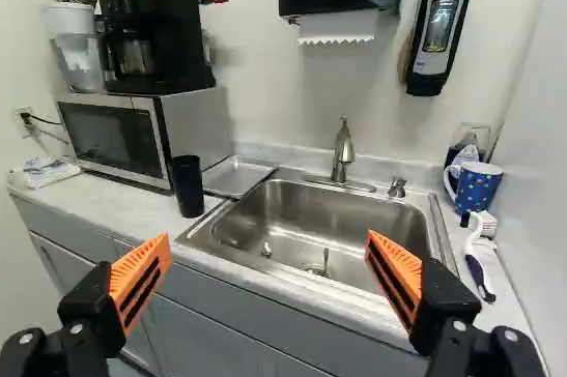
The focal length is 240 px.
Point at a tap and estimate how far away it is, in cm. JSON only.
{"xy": [344, 151], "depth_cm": 62.6}
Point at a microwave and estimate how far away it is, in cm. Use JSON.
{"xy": [128, 138], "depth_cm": 74.1}
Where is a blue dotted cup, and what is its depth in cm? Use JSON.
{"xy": [480, 177], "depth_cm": 59.1}
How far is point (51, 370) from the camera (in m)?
0.102
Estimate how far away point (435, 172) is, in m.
0.770
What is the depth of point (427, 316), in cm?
11.0
